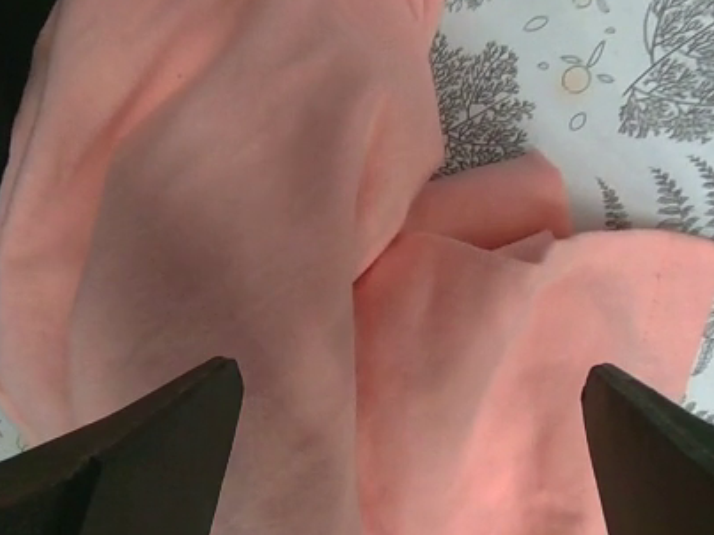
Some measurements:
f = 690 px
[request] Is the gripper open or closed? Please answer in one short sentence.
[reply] The gripper is open.
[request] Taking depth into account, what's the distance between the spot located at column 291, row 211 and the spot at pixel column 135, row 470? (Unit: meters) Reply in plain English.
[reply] I get 0.085 meters.
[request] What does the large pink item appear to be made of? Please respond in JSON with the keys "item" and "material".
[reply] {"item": "large pink item", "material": "fabric"}
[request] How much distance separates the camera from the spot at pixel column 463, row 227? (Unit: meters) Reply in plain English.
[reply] The spot at pixel column 463, row 227 sits about 0.202 meters away.
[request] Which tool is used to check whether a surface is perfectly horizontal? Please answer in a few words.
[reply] A spirit level
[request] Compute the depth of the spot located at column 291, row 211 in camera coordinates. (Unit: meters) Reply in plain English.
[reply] It's about 0.171 meters away.
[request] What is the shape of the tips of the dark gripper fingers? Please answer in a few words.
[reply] Rounded and tapered
